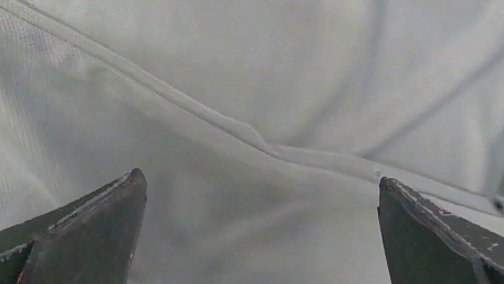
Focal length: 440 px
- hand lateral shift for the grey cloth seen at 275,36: right by 4 mm
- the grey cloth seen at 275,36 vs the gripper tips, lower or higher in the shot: higher
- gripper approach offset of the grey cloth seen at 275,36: 86 mm
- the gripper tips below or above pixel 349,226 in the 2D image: above
